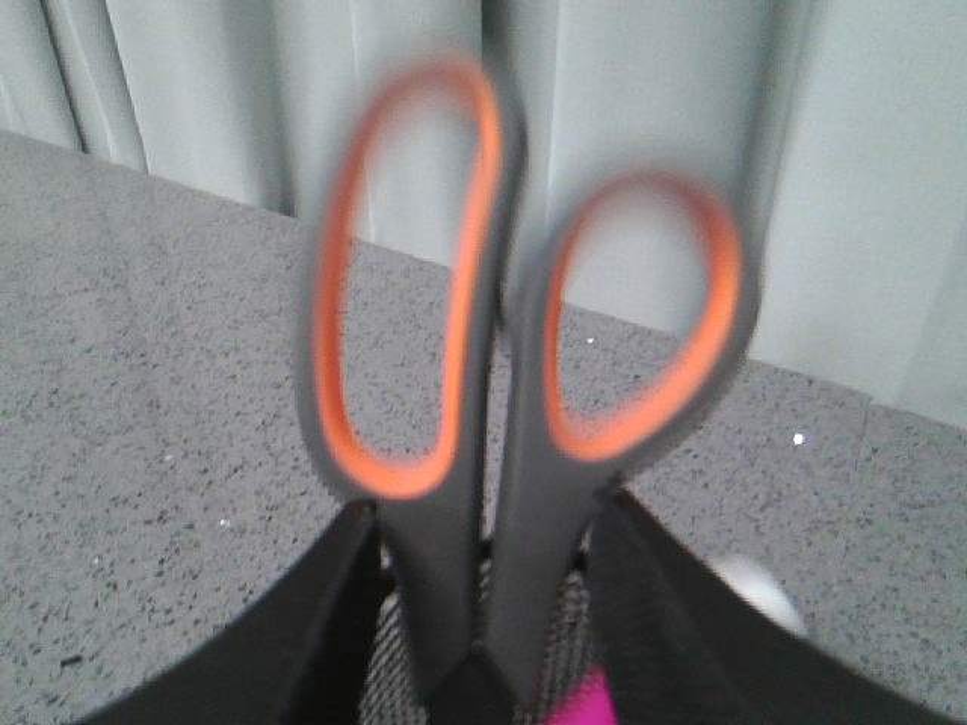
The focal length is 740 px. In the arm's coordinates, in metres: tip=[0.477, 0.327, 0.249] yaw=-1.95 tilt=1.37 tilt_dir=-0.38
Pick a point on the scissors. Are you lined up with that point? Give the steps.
Scissors: pixel (475, 653)
Spot straight below the gripper: (493, 547)
Error right in the picture ≈ -0.003 m
Error up in the picture ≈ -0.011 m
Picture right, in the arm's axes = (cos(yaw), sin(yaw)) = (cos(-1.95), sin(-1.95)) = (-0.370, -0.929)
Picture up, in the arm's axes = (-sin(yaw), cos(yaw)) = (0.929, -0.370)
Move = error right × picture right + error up × picture up = -0.003 × (-0.370, -0.929) + (-0.011) × (0.929, -0.370) = (-0.009, 0.007) m
Target = tip + move = (0.477, 0.327) + (-0.009, 0.007) = (0.468, 0.334) m
Distance to move = √((-0.009)² + 0.007²) = 0.011 m
Lined up (within 0.02 m)? 0.011 < 0.02, so yes
